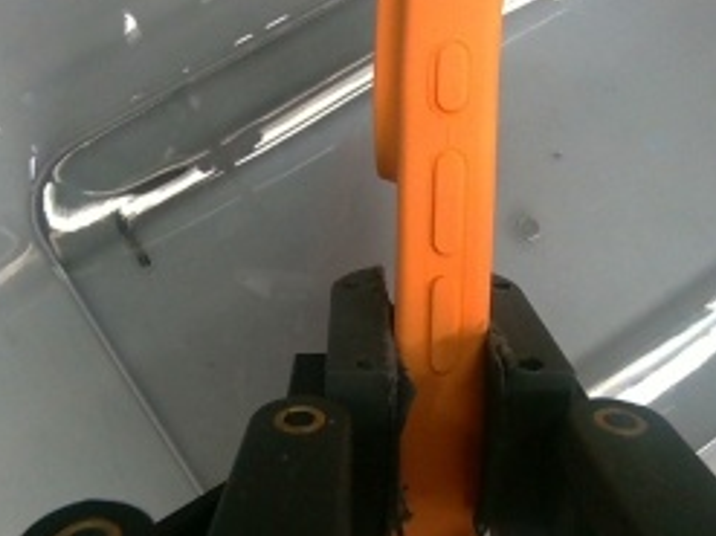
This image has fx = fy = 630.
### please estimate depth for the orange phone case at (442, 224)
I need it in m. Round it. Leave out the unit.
0.08

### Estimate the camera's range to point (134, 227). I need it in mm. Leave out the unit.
167

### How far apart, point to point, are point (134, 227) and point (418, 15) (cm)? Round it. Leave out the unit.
11

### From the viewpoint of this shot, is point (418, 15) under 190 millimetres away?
Yes

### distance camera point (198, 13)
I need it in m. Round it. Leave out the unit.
0.17

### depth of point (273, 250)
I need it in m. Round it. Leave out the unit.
0.17

